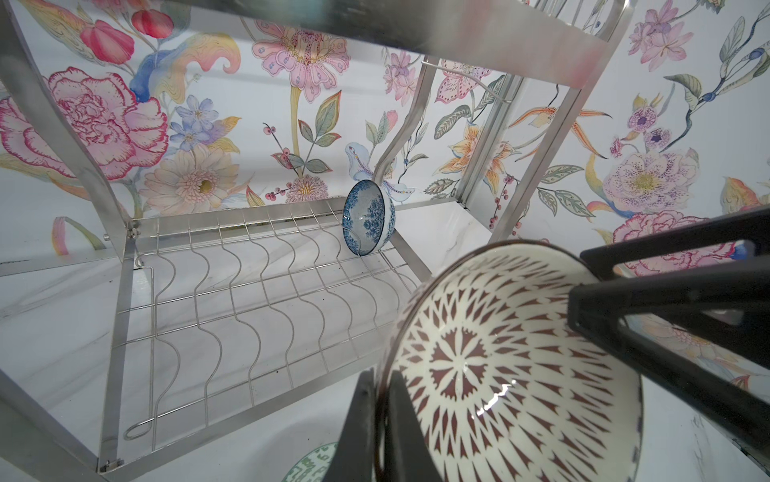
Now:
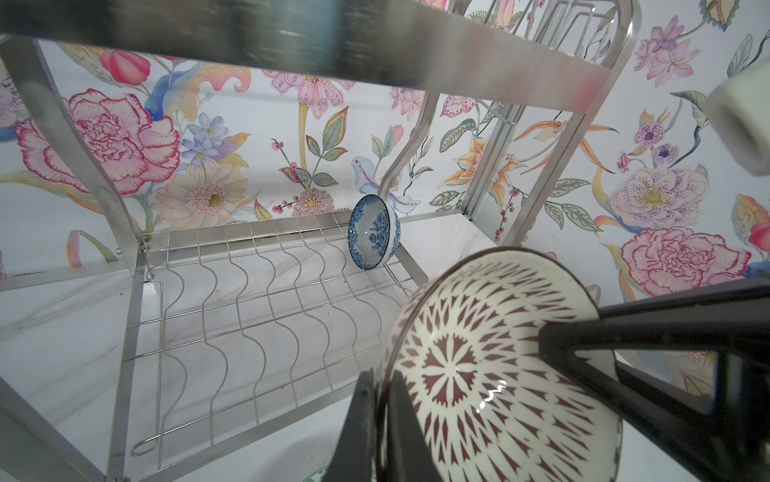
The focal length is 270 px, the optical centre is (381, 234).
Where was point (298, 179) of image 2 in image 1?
[291, 166]
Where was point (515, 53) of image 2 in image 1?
[515, 18]
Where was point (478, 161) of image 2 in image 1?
[473, 148]
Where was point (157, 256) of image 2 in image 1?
[147, 243]
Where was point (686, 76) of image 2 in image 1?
[679, 59]
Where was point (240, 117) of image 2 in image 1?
[229, 99]
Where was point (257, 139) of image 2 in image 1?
[248, 123]
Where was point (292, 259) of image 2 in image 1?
[286, 246]
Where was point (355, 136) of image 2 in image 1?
[348, 121]
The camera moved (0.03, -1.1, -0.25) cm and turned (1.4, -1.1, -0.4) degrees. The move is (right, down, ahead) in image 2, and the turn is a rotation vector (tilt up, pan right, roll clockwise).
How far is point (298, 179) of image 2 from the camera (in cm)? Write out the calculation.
Same point in image 1: (291, 166)
Lens distortion: small
Corrected for the turn = (291, 166) rotated by (-1.4, 1.1, 0.4) degrees = (298, 173)
Shift in y = 173 - 179 = -6 px, too small to triangulate
Depth ≈ 52.5 cm
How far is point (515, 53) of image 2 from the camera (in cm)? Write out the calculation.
Same point in image 1: (515, 18)
Lens distortion: small, but non-square pixels can throw off triangulation
Depth ≈ 14.6 cm
